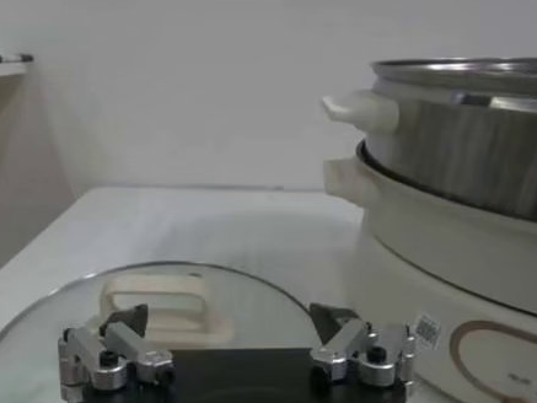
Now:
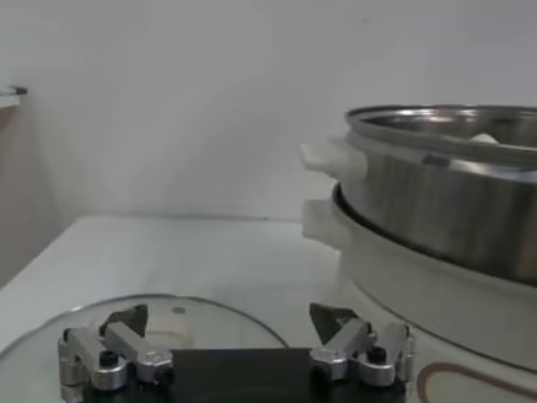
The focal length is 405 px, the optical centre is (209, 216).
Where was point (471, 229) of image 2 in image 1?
[515, 173]
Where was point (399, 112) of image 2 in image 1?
[429, 66]
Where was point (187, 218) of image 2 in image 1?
[199, 188]
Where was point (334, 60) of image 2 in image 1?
[352, 19]
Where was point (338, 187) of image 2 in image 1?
[363, 145]
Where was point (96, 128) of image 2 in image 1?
[104, 96]
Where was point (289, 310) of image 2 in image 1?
[312, 274]
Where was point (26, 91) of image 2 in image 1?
[32, 58]
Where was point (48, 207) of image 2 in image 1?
[57, 178]
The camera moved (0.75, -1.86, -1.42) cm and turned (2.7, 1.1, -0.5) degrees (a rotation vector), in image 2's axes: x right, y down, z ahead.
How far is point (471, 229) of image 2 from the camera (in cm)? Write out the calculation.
In image 1: (515, 173)
Lens distortion: small
Without the rotation = (515, 173) rotated by (-2.7, -1.1, 0.5) degrees = (502, 195)
Shift in y = 195 − 229 = -34 px
Pixels from centre = 195 − 216 = -21 px
Depth = (focal length × move down − pixels from centre × move ahead) ÷ shift = (405 × (-1.86) − (-21) × (-1.42)) ÷ (-34) = (-753.3 − 29.82) ÷ (-34) = -783.12 ÷ (-34) = 23.0 cm
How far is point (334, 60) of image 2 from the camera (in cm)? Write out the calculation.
In image 1: (352, 19)
Lens distortion: small
Without the rotation = (352, 19) rotated by (-2.7, -1.1, 0.5) degrees = (342, 44)
Shift in y = 44 − 60 = -16 px
Pixels from centre = 44 − 216 = -172 px
Depth = (focal length × move down − pixels from centre × move ahead) ÷ shift = (405 × (-1.86) − (-172) × (-1.42)) ÷ (-16) = (-753.3 − 244.24) ÷ (-16) = -997.54 ÷ (-16) = 62.3 cm
